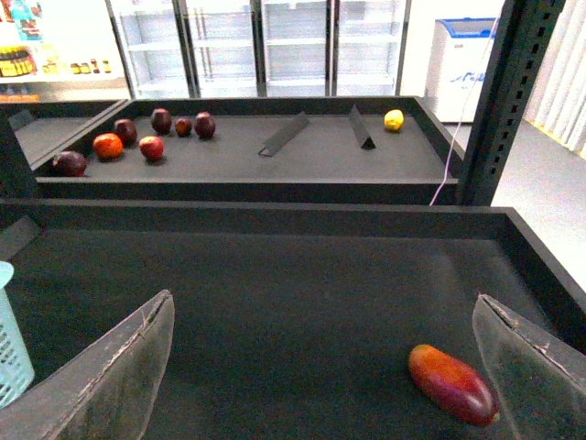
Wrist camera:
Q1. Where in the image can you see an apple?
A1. (152, 148)

